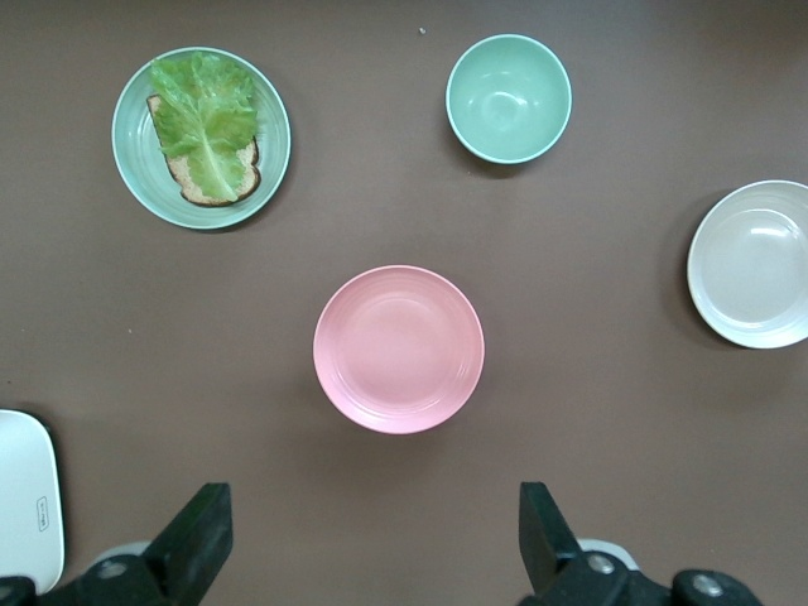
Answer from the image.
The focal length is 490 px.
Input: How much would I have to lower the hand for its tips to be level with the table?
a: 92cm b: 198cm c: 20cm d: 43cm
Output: d: 43cm
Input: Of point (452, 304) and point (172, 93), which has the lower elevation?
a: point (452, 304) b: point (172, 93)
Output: a: point (452, 304)
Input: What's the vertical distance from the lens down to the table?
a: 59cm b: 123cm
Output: a: 59cm
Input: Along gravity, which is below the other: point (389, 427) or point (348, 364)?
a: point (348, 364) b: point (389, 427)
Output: a: point (348, 364)
